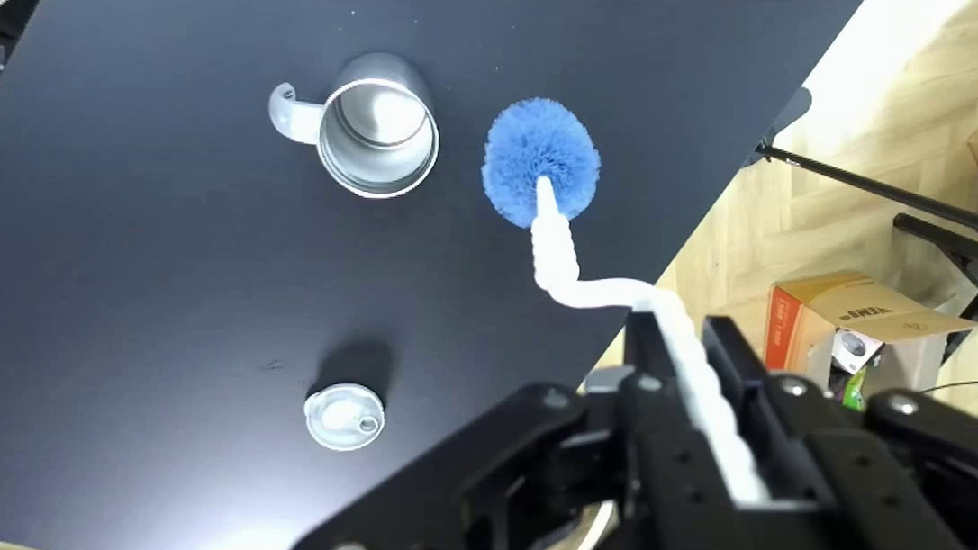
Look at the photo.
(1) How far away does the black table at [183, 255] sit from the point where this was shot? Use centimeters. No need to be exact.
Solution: 68 centimeters
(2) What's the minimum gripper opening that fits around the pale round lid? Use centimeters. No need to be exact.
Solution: 9 centimeters
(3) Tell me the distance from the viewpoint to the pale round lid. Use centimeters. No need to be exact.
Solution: 79 centimeters
